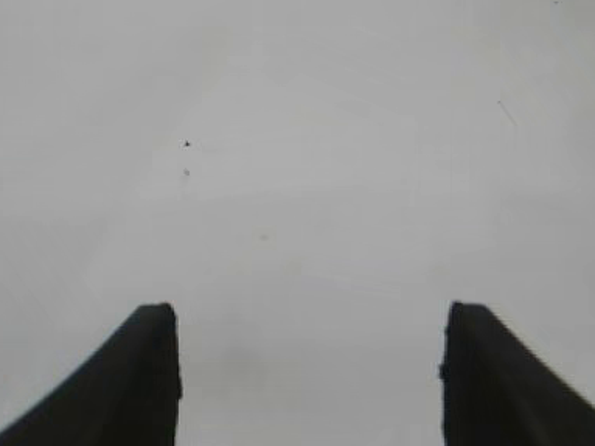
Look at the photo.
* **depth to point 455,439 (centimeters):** 12
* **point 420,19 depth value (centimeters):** 47
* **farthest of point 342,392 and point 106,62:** point 106,62
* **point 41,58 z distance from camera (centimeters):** 48
